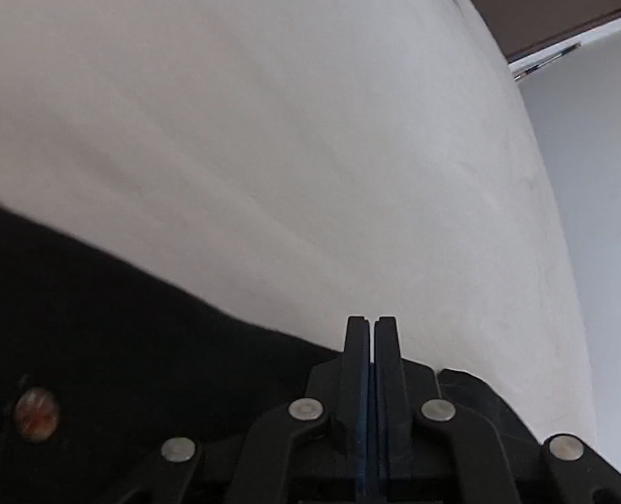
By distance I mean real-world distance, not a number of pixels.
Point (581, 226) lies at a distance from point (432, 347) of about 1967 mm.
Along the camera's viewing axis, point (607, 127) is 1873 mm out.
Between point (581, 226) and point (87, 170), the one closer to the camera is point (87, 170).
